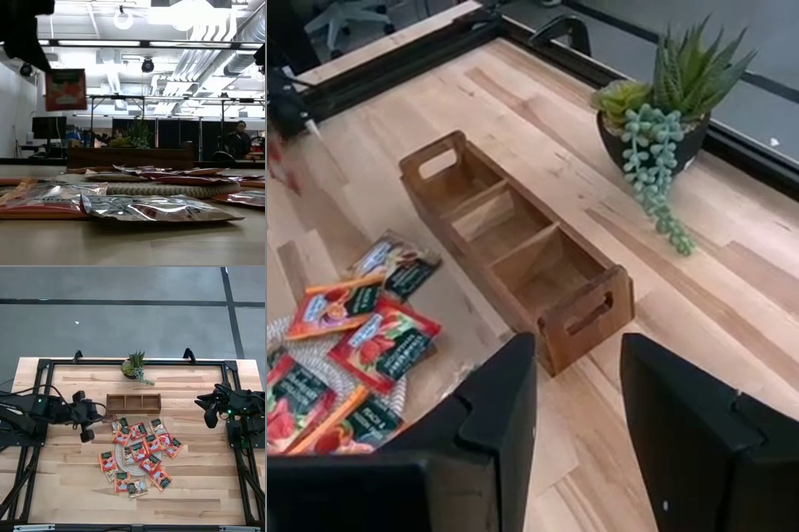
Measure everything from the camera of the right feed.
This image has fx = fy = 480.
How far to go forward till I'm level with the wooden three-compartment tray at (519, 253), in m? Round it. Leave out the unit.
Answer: 0.25
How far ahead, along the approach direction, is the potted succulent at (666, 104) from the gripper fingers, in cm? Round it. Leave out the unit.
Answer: 32
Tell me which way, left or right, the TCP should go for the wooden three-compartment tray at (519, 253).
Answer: left
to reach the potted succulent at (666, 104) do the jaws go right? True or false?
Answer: true
